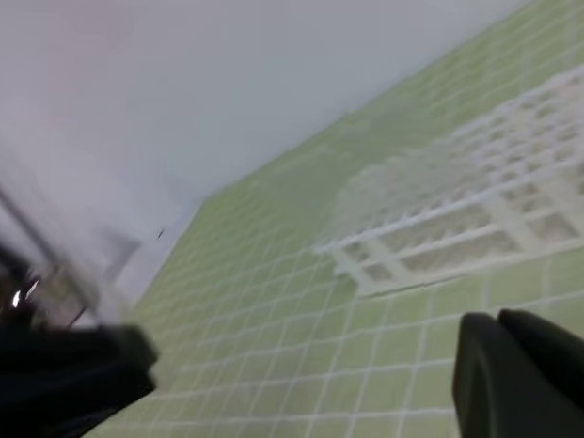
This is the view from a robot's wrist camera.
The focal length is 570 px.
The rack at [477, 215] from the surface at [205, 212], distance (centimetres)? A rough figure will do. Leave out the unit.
87
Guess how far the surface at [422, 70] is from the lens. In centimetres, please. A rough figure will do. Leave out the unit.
86
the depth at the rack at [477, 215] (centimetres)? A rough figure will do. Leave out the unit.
41
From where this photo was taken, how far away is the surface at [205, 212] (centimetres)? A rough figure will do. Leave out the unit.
122
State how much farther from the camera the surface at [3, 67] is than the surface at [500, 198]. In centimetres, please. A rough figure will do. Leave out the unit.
78
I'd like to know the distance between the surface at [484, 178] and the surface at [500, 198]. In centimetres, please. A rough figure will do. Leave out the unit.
3
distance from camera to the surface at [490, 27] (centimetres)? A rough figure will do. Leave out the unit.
78
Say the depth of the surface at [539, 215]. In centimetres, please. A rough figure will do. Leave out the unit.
38
